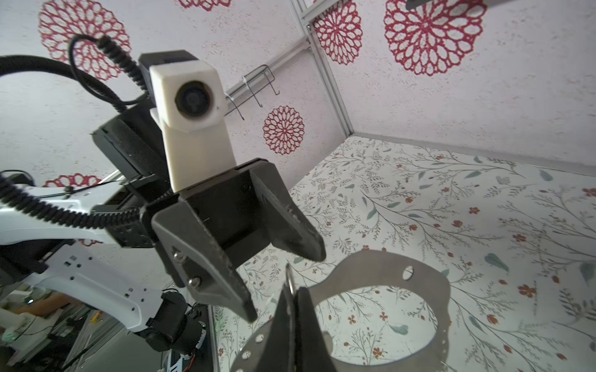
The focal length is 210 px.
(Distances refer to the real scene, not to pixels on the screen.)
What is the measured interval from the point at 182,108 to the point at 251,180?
6.7cm

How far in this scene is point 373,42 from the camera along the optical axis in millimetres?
567

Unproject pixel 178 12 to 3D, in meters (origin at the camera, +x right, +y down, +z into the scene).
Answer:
(-0.319, -0.431, 0.566)

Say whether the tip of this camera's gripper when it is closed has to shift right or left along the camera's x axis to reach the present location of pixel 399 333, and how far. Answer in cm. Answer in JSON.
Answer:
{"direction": "right", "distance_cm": 15.9}

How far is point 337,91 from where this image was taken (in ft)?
2.653

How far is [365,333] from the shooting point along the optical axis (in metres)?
0.341

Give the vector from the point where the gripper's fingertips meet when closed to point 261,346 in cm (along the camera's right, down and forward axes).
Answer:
(-6.7, 25.8, 31.9)

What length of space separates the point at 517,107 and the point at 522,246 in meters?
0.259

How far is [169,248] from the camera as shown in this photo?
125 mm

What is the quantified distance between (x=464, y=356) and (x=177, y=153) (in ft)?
1.308

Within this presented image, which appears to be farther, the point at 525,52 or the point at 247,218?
the point at 525,52

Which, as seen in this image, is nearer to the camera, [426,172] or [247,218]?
[247,218]

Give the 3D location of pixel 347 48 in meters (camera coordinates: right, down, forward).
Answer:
(0.158, -0.387, 0.647)

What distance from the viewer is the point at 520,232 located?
333mm

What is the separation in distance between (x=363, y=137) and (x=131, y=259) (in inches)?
35.04

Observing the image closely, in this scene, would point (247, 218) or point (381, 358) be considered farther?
point (381, 358)

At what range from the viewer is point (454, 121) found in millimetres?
519

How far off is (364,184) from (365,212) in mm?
101

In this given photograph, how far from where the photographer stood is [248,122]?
2.373ft

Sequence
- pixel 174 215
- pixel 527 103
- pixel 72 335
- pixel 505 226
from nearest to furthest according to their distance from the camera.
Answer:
1. pixel 174 215
2. pixel 505 226
3. pixel 527 103
4. pixel 72 335

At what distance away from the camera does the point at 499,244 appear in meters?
0.335

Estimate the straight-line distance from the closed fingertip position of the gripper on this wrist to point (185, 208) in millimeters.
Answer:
80

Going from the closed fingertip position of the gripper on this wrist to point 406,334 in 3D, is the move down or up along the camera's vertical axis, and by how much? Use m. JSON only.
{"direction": "down", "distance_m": 0.167}

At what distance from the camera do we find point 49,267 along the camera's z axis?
32.0 centimetres

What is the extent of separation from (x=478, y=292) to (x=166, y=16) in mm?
875

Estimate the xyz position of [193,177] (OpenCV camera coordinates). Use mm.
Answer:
(-76, -3, 155)

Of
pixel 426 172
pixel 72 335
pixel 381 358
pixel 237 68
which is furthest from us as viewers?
pixel 72 335
